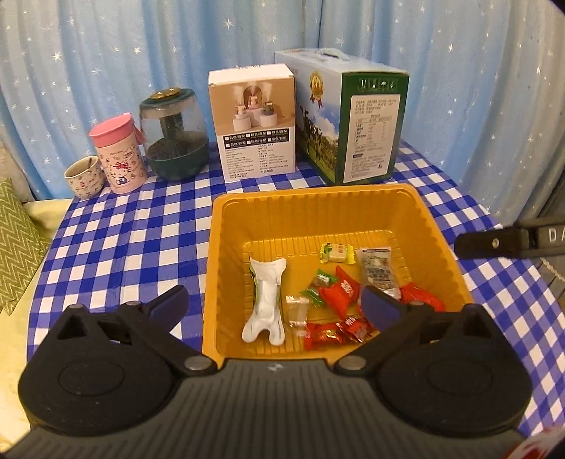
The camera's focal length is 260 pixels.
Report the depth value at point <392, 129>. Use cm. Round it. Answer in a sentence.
The depth at point <392, 129> is 38 centimeters.

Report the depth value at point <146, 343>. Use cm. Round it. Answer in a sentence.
The depth at point <146, 343> is 7 centimeters.

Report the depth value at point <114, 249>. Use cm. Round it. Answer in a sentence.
The depth at point <114, 249> is 36 centimeters.

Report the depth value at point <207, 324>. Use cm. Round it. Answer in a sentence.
The depth at point <207, 324> is 21 centimeters.

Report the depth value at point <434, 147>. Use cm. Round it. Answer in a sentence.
The depth at point <434, 147> is 74 centimeters.

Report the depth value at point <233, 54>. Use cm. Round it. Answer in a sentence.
The depth at point <233, 54> is 60 centimeters.

